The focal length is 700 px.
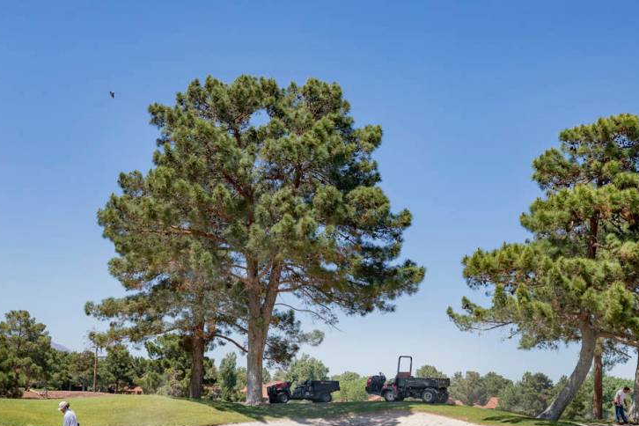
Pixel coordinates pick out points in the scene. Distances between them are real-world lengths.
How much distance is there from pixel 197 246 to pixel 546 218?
14924mm

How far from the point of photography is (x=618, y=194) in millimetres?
28708

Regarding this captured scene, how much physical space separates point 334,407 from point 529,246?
11475 millimetres

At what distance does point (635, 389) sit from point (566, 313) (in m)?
8.94

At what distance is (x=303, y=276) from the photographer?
33.9 meters

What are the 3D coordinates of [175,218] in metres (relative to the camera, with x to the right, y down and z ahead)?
(-6.41, 0.25, 31.18)

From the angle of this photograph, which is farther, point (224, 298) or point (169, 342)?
point (169, 342)

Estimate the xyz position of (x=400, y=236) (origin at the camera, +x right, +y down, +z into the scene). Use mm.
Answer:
(3910, 1134, 34262)

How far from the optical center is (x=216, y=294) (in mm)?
31539

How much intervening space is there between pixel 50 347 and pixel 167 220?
134 ft

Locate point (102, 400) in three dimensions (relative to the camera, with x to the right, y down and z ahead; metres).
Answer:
(-9.02, 7.77, 29.01)

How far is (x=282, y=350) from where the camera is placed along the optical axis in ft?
124

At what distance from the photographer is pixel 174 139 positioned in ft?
105

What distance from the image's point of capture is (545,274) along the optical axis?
95.2 ft

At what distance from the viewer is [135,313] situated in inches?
1390

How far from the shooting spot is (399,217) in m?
33.8

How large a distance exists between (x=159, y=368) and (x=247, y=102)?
30.3 m

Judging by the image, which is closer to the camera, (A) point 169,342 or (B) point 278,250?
(B) point 278,250

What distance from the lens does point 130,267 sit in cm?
3478

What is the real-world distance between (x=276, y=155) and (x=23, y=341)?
122 feet
